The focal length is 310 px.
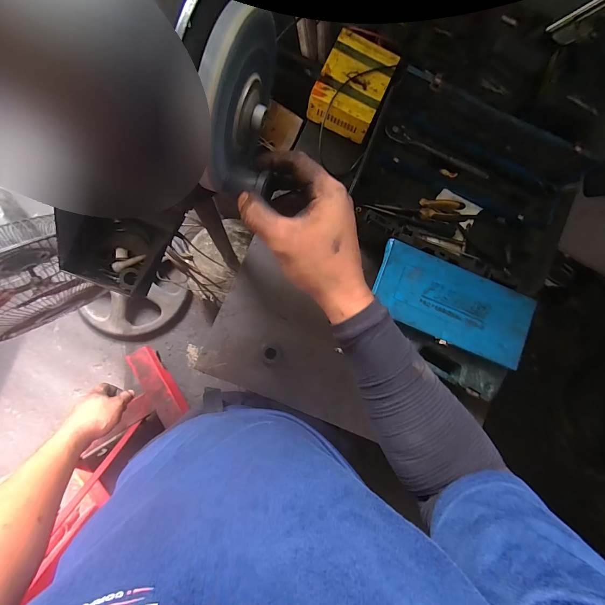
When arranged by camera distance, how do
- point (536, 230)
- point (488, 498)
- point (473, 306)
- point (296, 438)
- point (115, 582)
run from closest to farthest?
1. point (115, 582)
2. point (488, 498)
3. point (296, 438)
4. point (473, 306)
5. point (536, 230)

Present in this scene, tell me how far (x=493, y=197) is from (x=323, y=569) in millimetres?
767

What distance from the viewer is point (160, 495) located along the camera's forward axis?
0.846 feet

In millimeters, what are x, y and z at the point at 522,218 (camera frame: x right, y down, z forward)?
(488, -186, 686)

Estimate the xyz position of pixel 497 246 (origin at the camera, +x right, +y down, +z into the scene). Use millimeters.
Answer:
(452, -129, 717)

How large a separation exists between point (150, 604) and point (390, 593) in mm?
133

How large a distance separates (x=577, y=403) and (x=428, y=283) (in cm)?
173.9

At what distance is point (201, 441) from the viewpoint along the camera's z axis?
0.347 meters

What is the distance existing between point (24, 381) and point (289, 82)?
61.37 inches

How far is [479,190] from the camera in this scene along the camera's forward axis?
0.686 meters

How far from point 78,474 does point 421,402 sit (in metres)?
1.428

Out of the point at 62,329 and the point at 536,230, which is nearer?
the point at 536,230

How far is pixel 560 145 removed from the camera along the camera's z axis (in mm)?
617

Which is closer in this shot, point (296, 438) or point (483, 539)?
point (483, 539)

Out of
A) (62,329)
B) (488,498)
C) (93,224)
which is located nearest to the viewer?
(488,498)

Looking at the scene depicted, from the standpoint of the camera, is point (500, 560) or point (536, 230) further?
point (536, 230)

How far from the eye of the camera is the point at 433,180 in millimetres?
687

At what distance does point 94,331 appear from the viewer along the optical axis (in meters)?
1.337

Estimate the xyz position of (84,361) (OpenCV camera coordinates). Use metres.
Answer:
(-0.942, 0.257, 1.337)

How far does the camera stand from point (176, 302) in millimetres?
1366

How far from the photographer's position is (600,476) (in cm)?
154.5

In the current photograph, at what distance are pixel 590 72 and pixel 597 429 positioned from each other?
1731 millimetres

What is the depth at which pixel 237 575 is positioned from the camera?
0.195 meters
